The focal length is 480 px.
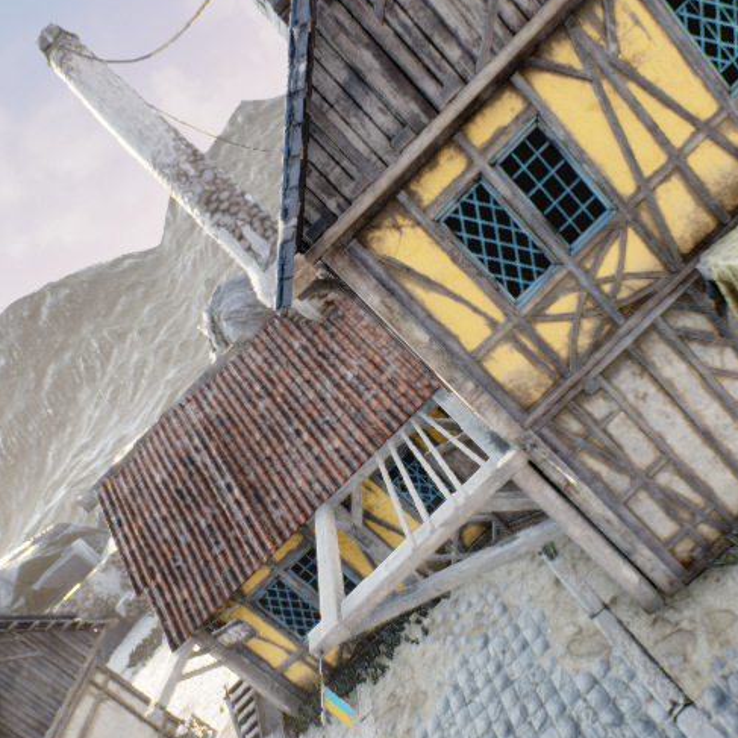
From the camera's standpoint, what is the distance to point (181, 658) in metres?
8.33

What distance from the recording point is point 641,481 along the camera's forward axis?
590 cm

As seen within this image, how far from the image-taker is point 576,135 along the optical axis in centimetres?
492

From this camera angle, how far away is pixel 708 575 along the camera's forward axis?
6235mm

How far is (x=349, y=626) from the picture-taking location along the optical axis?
229 inches

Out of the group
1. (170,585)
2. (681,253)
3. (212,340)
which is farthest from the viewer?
(212,340)

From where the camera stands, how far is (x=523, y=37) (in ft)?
14.3

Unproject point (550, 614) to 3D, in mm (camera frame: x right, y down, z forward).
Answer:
(2573, 3496, 7374)

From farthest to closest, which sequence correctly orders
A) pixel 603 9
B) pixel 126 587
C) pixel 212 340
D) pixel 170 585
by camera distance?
pixel 126 587 > pixel 212 340 > pixel 170 585 > pixel 603 9

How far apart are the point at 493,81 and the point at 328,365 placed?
5.62m

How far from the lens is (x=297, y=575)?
9.01m

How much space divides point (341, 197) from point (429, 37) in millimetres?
1626

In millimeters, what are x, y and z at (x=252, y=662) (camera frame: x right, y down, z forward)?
(-2209, 5444, 9239)

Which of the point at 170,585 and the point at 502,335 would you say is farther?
the point at 170,585

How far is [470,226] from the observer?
497 centimetres

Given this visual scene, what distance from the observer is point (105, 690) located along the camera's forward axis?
1137 cm

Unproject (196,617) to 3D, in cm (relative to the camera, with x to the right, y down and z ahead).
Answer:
(-304, 430, 853)

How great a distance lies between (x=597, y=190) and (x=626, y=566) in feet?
14.4

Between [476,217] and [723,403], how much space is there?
364 centimetres

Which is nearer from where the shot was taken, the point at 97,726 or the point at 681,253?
the point at 681,253

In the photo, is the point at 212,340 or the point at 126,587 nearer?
the point at 212,340

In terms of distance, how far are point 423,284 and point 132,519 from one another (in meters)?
8.00

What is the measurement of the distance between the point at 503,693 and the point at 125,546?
7.13 m
